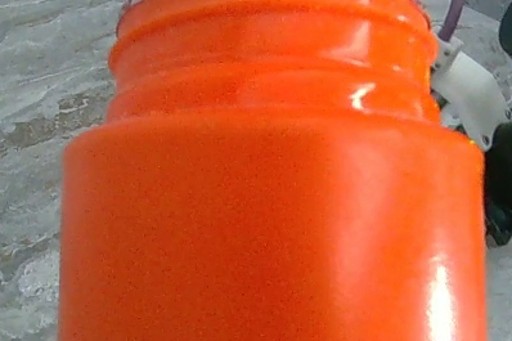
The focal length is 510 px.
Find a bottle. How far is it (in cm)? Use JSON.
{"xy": [274, 272], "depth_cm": 4.9}
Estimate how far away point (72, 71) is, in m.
0.43
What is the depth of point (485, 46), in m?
0.55
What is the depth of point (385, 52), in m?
0.06
